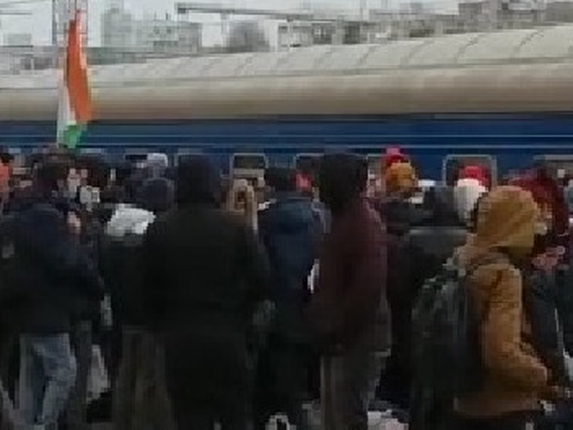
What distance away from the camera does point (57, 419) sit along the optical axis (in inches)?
541

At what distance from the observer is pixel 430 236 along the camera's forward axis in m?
12.2

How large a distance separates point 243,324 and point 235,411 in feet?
1.29

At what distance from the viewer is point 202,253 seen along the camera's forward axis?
11.1m

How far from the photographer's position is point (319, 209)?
1299 cm

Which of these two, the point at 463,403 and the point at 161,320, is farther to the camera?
the point at 161,320

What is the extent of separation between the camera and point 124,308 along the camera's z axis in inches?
530

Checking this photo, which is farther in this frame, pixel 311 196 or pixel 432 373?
pixel 311 196

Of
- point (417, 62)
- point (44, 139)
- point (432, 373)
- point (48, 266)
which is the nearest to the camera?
point (432, 373)

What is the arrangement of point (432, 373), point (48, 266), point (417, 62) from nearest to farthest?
point (432, 373) → point (48, 266) → point (417, 62)

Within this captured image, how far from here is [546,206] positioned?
493 inches

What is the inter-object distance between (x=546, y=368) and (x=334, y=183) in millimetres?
2107

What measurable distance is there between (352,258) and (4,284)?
306 centimetres

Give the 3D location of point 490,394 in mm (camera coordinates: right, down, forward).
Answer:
(755, 665, 9084)

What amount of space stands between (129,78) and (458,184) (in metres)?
19.3

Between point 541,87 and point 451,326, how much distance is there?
12.2 meters

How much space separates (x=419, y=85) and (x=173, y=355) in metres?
12.1

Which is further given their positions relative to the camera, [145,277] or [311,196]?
[311,196]

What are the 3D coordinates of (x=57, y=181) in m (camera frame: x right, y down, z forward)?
(-1.25, -0.18, 13.51)

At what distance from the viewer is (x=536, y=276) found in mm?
9312

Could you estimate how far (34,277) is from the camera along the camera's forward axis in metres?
13.3

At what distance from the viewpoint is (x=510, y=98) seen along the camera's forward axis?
21.4 meters

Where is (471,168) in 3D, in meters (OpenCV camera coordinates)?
(1.18, -0.30, 15.75)
